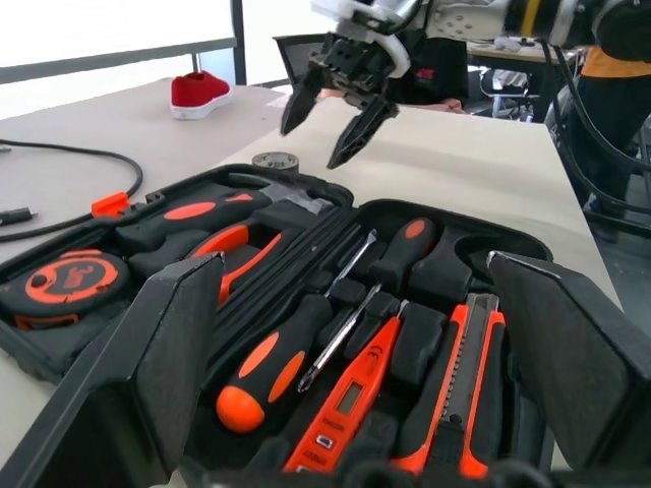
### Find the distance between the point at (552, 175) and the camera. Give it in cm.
Looks like 47.9 centimetres.

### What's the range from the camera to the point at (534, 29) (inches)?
I'd estimate 13.3 inches.

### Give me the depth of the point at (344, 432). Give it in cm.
Maybe 16.0 centimetres.

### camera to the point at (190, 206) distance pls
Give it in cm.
The point at (190, 206) sits about 30.5 centimetres away.

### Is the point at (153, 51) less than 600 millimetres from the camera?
no

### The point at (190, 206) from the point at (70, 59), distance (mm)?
The distance is about 840 millimetres.

